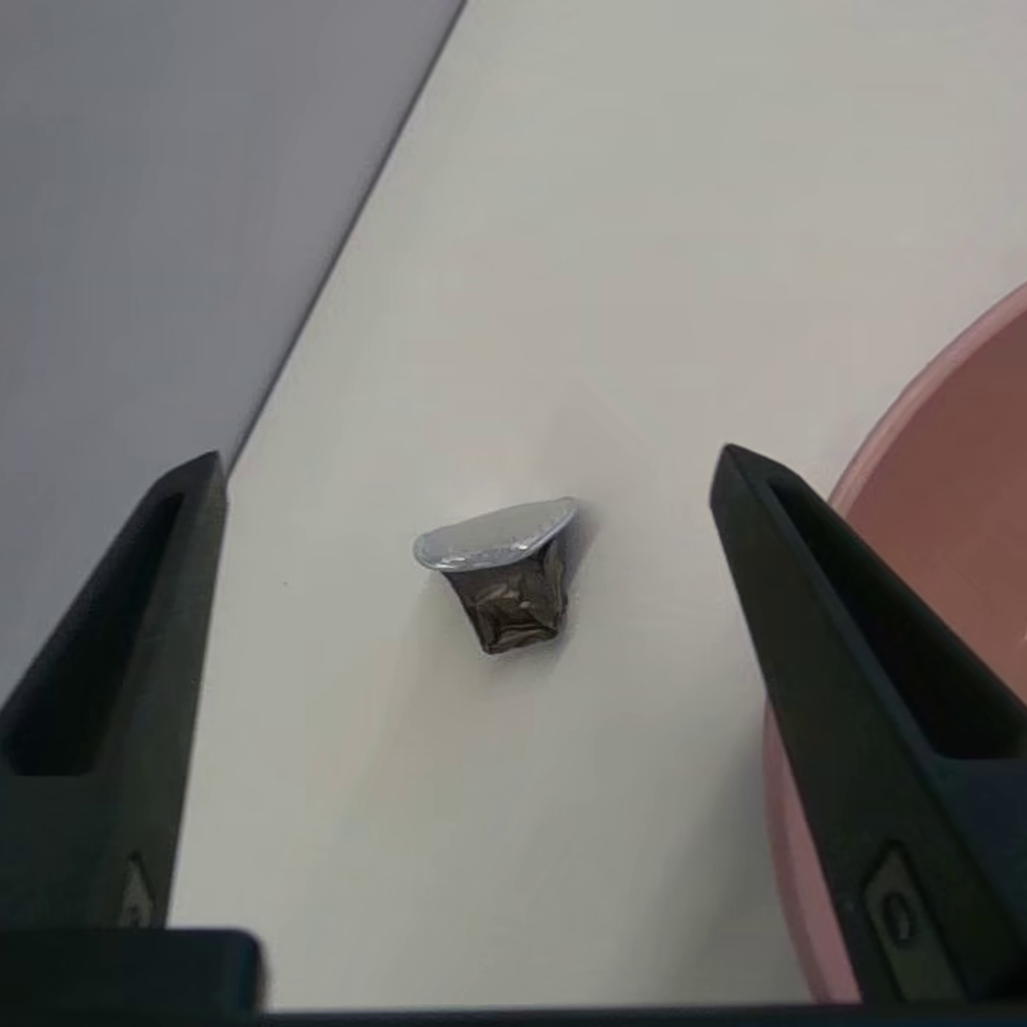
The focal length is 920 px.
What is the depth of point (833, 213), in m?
0.197
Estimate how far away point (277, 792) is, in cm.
23.7
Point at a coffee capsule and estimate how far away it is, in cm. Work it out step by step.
Location: (508, 578)
Edges: (490, 512), (527, 645)
Size in the image = sqrt((527 - 490)**2 + (645 - 512)**2) = 138 px
Physical size ~ 3.1 cm
Depth = focal length * physical size / size in the image = 920 * 3.1 / 138 = 20.7 cm
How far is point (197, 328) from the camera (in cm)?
21.6
